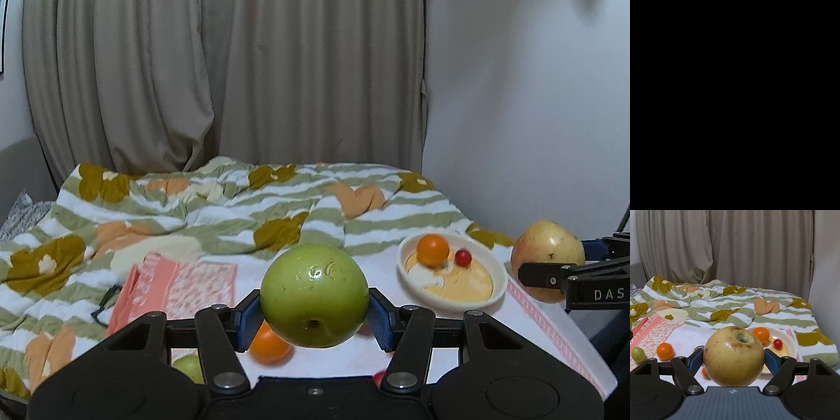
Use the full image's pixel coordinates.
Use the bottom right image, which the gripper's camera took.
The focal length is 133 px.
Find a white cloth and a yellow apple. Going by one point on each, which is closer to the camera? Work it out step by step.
White cloth: pixel (688, 337), depth ≈ 45.9 cm
Yellow apple: pixel (733, 356), depth ≈ 10.7 cm
Depths: 10.7 < 45.9
Answer: yellow apple
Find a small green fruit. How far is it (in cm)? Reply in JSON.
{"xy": [638, 354], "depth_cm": 32.6}
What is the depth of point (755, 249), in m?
1.251
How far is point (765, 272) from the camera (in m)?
1.381
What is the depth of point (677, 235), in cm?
116.9
